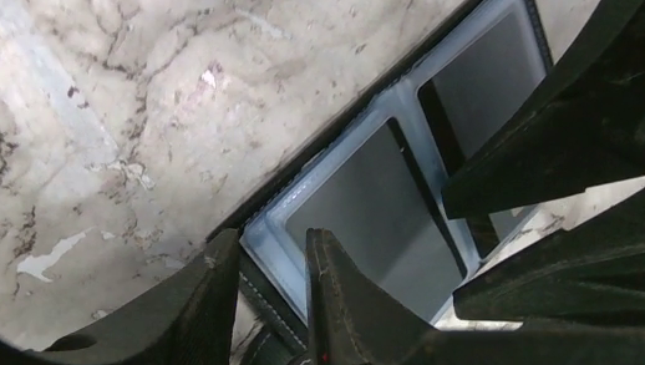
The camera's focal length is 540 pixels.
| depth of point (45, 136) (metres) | 0.130 |
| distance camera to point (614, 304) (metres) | 0.157 |
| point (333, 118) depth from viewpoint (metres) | 0.178 |
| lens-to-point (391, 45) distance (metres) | 0.185 |
